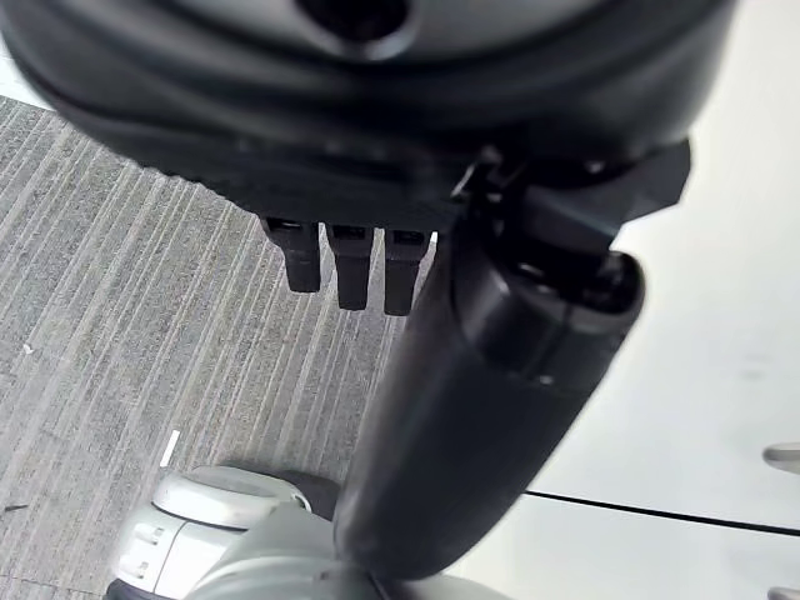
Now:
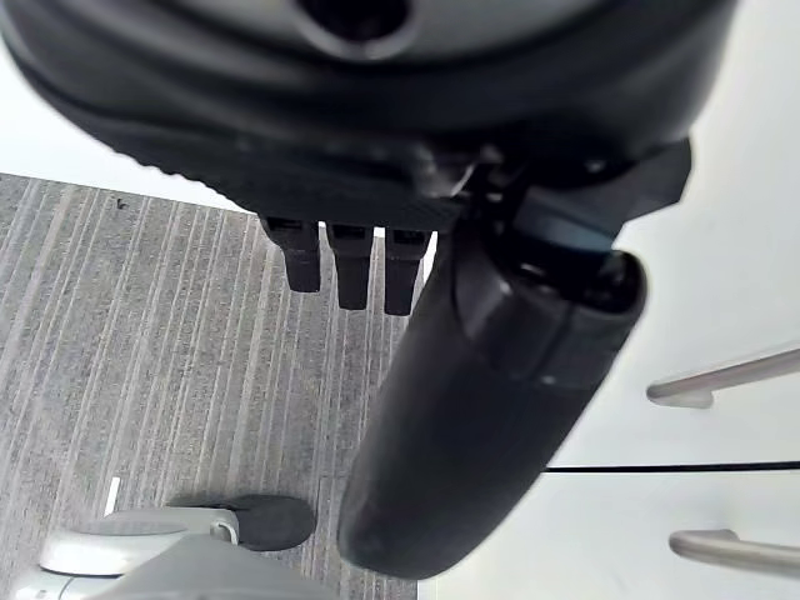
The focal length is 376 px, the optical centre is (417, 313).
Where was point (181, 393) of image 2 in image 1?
[247, 363]
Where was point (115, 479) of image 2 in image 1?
[175, 432]
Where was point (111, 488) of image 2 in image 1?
[171, 439]
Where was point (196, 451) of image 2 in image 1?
[251, 420]
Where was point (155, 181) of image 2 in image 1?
hidden
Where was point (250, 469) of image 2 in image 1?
[297, 446]
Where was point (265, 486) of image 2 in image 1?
[308, 465]
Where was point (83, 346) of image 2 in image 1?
[165, 304]
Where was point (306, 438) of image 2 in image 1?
[351, 426]
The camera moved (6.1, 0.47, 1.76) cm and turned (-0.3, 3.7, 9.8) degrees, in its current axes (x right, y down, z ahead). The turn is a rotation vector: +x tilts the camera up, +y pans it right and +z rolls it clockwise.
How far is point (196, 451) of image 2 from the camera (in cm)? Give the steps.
Same point in image 1: (251, 420)
Lens distortion: small
Without the rotation = (251, 420) rotated by (0.3, -3.7, -9.8) degrees = (243, 451)
Shift in x = 243 - 196 = 47 px
Pixels from centre = 243 - 417 = -174 px
Depth = (focal length * move right - pixels from centre * move ahead) / shift = (376 * 6.1 - (-174) * 1.76) / 47 = (2293.6 - (-306.24)) / 47 = 2599.84 / 47 = 55.3 cm
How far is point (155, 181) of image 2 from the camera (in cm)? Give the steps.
Same point in image 1: hidden, so can't triangulate
Estimated depth ~ 63.9 cm
